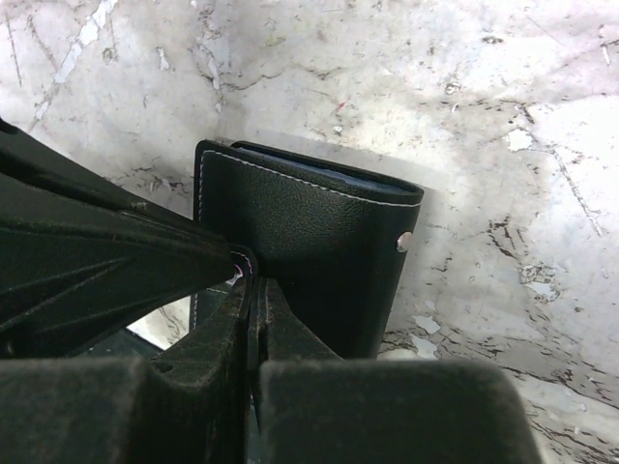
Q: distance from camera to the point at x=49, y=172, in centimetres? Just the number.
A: 11.2
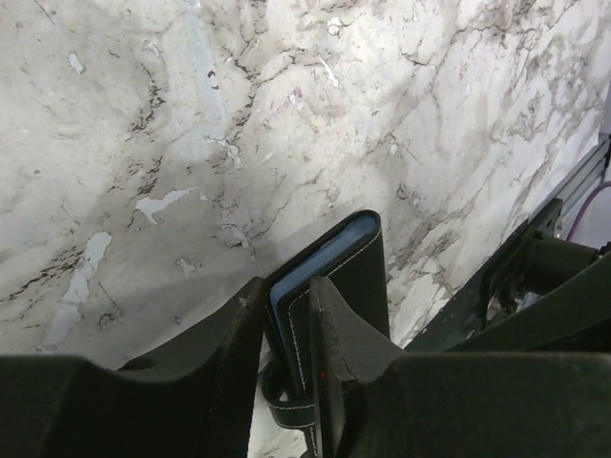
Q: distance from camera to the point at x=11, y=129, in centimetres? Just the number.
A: 9.9
